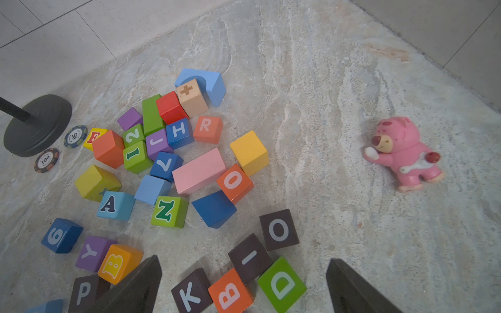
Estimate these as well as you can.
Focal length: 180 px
Question: As the camera sees it, on which side, right or left, is the dark block at (x=277, y=223) free to be touched without a sideways swipe also catching the plain pink block at (x=201, y=172)?
Answer: right

Question: Poking the plain pink block at (x=201, y=172) so it drifts toward the cube at (x=282, y=286): left or right side, as the camera sees it?
Answer: left

